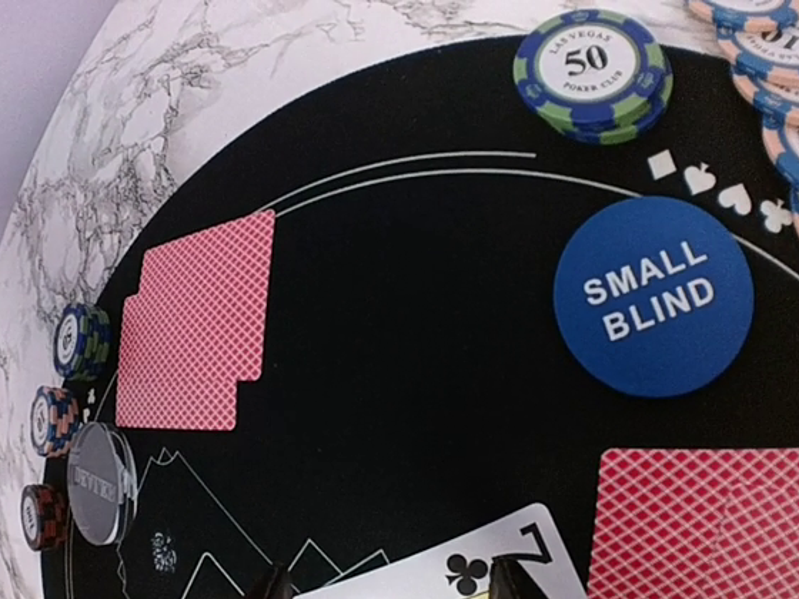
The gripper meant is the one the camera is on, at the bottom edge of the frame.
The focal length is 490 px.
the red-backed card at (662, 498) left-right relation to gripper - right
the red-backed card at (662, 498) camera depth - 9.6 cm
